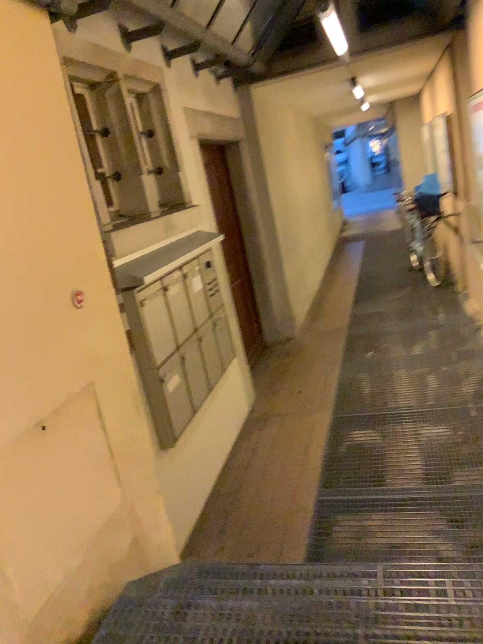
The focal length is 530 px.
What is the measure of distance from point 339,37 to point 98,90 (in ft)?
5.74

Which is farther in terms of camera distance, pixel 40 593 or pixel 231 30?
pixel 231 30

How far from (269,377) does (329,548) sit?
241cm

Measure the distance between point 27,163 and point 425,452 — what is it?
265 centimetres

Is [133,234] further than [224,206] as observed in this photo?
No

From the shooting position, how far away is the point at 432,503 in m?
2.72

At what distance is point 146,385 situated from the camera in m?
2.51

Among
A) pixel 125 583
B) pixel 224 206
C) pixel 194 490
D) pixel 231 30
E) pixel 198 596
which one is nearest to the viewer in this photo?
pixel 198 596

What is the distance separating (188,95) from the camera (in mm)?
3803

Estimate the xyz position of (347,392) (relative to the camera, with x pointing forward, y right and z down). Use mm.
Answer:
(4219, 846, 614)

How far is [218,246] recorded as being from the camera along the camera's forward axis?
11.9ft

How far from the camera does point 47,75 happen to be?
187 centimetres

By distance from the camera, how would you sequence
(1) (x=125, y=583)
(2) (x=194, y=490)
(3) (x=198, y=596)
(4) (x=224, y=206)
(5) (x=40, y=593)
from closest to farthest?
(5) (x=40, y=593)
(3) (x=198, y=596)
(1) (x=125, y=583)
(2) (x=194, y=490)
(4) (x=224, y=206)

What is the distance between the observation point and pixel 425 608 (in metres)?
1.62

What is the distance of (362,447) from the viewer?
3.38 meters

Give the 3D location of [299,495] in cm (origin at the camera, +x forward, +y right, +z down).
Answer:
(301, 33, 102)

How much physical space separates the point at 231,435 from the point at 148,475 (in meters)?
1.54

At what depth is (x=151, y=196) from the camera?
3127 mm

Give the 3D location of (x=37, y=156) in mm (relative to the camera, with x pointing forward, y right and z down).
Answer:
(1784, -678, -532)

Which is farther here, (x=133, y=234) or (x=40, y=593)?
(x=133, y=234)

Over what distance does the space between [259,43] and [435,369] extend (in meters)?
2.98

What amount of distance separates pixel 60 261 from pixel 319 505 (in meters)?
1.91

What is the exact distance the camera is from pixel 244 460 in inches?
137
